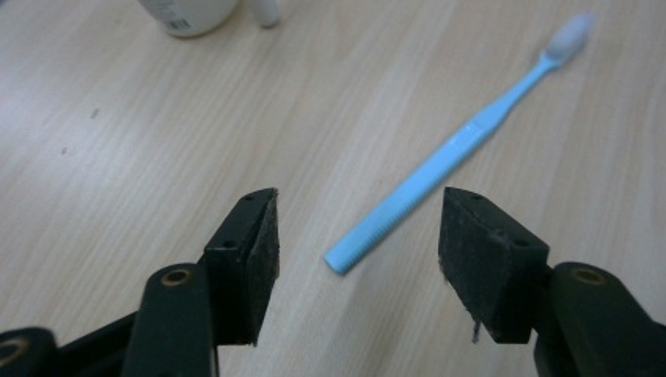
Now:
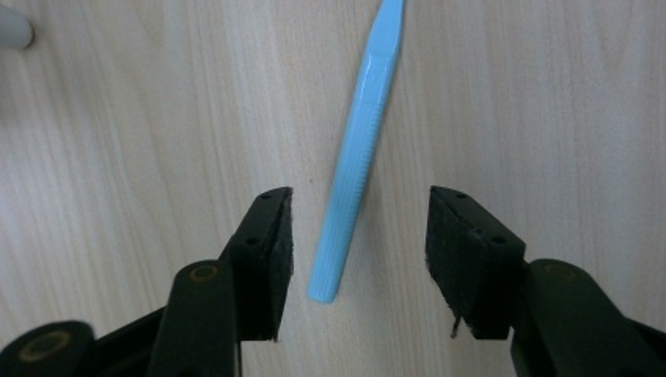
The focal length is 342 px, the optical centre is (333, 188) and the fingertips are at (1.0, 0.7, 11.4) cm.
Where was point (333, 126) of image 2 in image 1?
[418, 156]
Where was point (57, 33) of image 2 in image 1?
[287, 29]
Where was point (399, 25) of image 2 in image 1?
[502, 115]
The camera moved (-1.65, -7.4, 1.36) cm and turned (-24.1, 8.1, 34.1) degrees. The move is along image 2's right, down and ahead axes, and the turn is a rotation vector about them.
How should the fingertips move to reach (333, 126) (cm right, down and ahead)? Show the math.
Match in image 1: (418, 156)
Lens distortion: small
Without the rotation = (418, 156) rotated by (24.1, -8.1, -34.1) degrees = (297, -30)
Parallax in y = -30 - 126 = -156 px
Pixels from centre = -30 - 188 = -218 px
Depth = (focal length * move down - pixels from centre * move ahead) / parallax = (342 * (-7.4) - (-218) * 1.36) / (-156) = (-2530.8 - (-296.48)) / (-156) = -2234.32 / (-156) = 14.3 cm
Right of the camera = (x - centre x) * depth / focal length = (333 - 333) * 14.3 / 342 = 0.0 cm
Down from the camera = (y - centre y) * depth / focal length = (126 - 188) * 14.3 / 342 = -2.6 cm
Offset = (right, down, depth) - fingertips = (0.0, -2.6, 14.3) - (1.0, 0.7, 11.4) = (-1.0, -3.3, 2.9) cm
Between the fingers? no
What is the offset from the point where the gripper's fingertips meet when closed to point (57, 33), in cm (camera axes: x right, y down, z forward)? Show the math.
Match in image 1: (287, 29)
Lens distortion: small
Without the rotation = (287, 29) rotated by (24.1, -8.1, -34.1) degrees = (44, -108)
Parallax in y = -108 - 33 = -141 px
Pixels from centre = -108 - 188 = -296 px
Depth = (focal length * move down - pixels from centre * move ahead) / parallax = (342 * (-7.4) - (-296) * 1.36) / (-141) = (-2530.8 - (-402.56)) / (-141) = -2128.24 / (-141) = 15.1 cm
Right of the camera = (x - centre x) * depth / focal length = (57 - 333) * 15.1 / 342 = -12.2 cm
Down from the camera = (y - centre y) * depth / focal length = (33 - 188) * 15.1 / 342 = -6.8 cm
Offset = (right, down, depth) - fingertips = (-12.2, -6.8, 15.1) - (1.0, 0.7, 11.4) = (-13.2, -7.5, 3.7) cm
Between the fingers? no
